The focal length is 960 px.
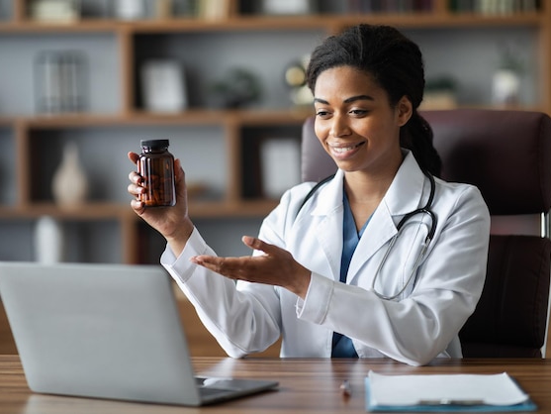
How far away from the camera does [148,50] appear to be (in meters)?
4.53

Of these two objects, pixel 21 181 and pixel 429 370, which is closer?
pixel 429 370

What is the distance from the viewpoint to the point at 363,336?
5.70 ft

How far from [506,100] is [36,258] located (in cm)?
231

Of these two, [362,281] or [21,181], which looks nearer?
[362,281]

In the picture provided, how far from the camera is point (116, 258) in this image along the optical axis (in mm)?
4599

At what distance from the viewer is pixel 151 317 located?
1.35 m

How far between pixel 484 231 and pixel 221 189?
2732 mm

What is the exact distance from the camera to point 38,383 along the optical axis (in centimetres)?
150

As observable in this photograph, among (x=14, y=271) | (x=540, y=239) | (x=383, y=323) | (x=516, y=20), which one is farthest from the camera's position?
(x=516, y=20)

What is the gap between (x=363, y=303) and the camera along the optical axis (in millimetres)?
1730

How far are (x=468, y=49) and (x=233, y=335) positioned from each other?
289 centimetres

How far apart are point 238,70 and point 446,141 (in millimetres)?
2348

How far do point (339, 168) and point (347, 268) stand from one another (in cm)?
23

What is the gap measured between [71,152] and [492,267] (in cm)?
278

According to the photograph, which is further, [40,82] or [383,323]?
[40,82]

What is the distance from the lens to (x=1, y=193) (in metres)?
4.62

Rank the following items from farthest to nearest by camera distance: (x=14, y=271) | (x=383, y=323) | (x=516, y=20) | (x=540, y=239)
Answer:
(x=516, y=20)
(x=540, y=239)
(x=383, y=323)
(x=14, y=271)

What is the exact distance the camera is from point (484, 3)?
431 cm

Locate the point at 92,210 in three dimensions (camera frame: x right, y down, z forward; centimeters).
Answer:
(-84, 2, 438)

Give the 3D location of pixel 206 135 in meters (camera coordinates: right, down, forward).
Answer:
(-0.33, -0.34, 4.57)

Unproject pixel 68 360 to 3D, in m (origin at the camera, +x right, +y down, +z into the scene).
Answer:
(-0.31, 0.23, 1.45)

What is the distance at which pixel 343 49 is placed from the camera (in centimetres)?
203
